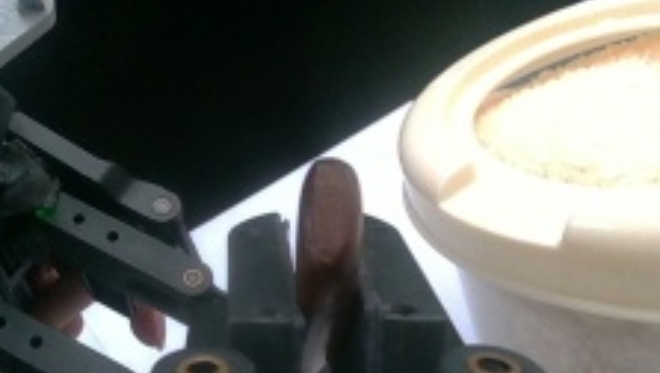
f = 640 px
In camera coordinates, the spot at pixel 501,247 has a depth of 17.4 cm.
Between the spot at pixel 102,45 and the spot at pixel 501,247, the distance is 107.6 cm.
Of the spot at pixel 303,111 and the spot at pixel 1,113, the camera is farther from the spot at pixel 303,111.
The spot at pixel 155,285 has a depth from the camera of 16.2 cm.
By my estimate, the spot at pixel 93,173 is 16.8 cm from the camera.
Ranking the spot at pixel 510,7 and the spot at pixel 102,45 by depth, the farther comes out as the spot at pixel 510,7.
The actual distance between the spot at pixel 155,285 and the spot at pixel 303,111 is close to 124.0 cm.
The 3D distance between the spot at pixel 510,7 and the spot at pixel 1,113 comes to 152.1 cm.
